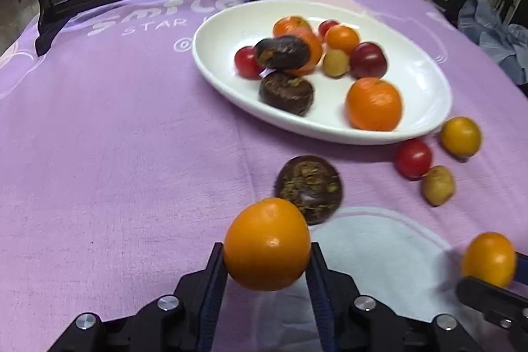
1. If you trim the photo inward from its left edge, which gets cut off first, the small orange fruit at [268, 239] or the red tomato at [413, 162]?
the small orange fruit
2. If the photo is rotated 90 degrees clockwise, which ends up farther left: the small orange fruit at [268, 239] or the red tomato at [413, 162]?
the small orange fruit
3. Which way should the wrist shift in the image, right or left, to go from hovering above the red tomato at [413, 162] to hovering above the small orange fruit at [268, 239]?
left
4. If the photo were flipped upside down, which of the red tomato at [413, 162] or the small orange fruit at [268, 239] would end up nearer the bottom edge?
the red tomato
5. Relative to the small orange fruit at [268, 239], does the red tomato at [413, 162] belong to the foreground or the background of the shot?
the background
